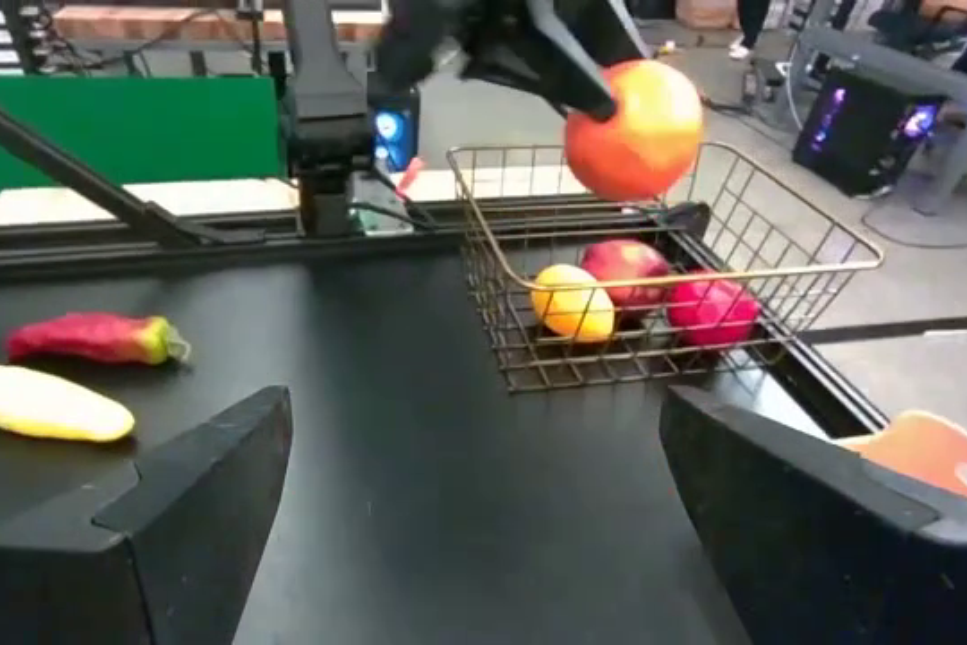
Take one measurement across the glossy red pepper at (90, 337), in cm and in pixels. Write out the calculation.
Physical size ~ 12.5 cm
Endpoints: (11, 335), (181, 340)
Apparent size = sqrt((181 - 11)**2 + (340 - 335)**2) = 170 px
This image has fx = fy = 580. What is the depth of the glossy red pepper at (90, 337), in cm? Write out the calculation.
Distance from the camera = focal length * physical size / apparent size = 580 * 12.5 / 170 = 42.6 cm
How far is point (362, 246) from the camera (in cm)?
59.0
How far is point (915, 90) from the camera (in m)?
2.506
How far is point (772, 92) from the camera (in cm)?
361.4
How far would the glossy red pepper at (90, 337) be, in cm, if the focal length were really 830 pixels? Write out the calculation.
Distance from the camera = focal length * physical size / apparent size = 830 * 12.5 / 170 = 61.0 cm
